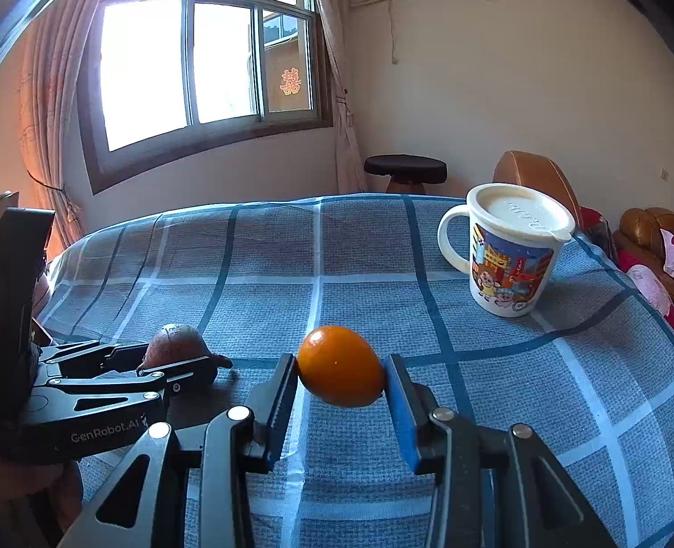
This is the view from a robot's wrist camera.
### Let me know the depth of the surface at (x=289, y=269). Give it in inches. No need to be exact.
It's roughly 11 in from the lens.

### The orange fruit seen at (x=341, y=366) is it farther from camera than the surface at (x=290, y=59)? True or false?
false

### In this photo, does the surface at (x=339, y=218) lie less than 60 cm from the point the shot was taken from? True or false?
true

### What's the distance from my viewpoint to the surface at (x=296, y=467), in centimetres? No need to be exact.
It's 12 cm away.

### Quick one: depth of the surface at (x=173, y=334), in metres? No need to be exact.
That's 0.15 m.

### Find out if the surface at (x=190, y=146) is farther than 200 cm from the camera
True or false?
false

